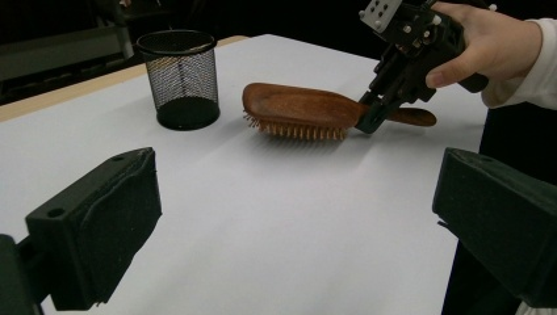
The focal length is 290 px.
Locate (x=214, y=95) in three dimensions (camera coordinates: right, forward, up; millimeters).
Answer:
(-81, 363, 79)

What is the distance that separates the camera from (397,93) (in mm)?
305

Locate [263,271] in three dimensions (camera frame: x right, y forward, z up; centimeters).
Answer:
(-1.1, 21.6, -8.6)

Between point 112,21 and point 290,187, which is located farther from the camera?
point 112,21

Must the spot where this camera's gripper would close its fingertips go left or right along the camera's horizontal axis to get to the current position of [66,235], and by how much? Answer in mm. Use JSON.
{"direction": "left", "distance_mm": 51}

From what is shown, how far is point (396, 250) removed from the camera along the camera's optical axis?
0.776ft

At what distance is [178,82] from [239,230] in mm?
183

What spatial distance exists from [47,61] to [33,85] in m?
0.344

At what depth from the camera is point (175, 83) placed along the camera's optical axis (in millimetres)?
319

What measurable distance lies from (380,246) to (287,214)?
8.4 cm

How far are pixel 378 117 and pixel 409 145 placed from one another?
0.063 m

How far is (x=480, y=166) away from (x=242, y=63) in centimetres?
52.2

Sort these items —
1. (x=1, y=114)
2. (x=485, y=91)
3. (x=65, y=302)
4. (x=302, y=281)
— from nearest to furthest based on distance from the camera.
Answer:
(x=65, y=302)
(x=302, y=281)
(x=485, y=91)
(x=1, y=114)

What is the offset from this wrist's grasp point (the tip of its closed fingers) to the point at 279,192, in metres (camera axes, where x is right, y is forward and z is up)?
(-0.009, 0.170, -0.027)

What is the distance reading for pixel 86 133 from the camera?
0.344 m

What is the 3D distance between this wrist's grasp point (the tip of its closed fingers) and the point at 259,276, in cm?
13.1

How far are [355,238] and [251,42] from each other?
0.547 meters

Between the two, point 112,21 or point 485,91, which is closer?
point 485,91

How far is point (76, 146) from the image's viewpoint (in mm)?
323

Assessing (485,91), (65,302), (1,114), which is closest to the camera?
(65,302)

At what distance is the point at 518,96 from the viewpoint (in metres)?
0.307

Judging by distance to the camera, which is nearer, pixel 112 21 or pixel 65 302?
pixel 65 302

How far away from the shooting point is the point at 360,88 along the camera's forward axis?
1.604 feet

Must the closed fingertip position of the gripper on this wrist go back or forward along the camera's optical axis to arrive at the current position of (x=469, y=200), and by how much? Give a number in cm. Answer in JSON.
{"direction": "back", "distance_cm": 3.5}

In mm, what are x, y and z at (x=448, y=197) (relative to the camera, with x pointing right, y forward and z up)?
(51, 86, -12)

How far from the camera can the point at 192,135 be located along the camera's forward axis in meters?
0.351

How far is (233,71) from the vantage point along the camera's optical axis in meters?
0.516
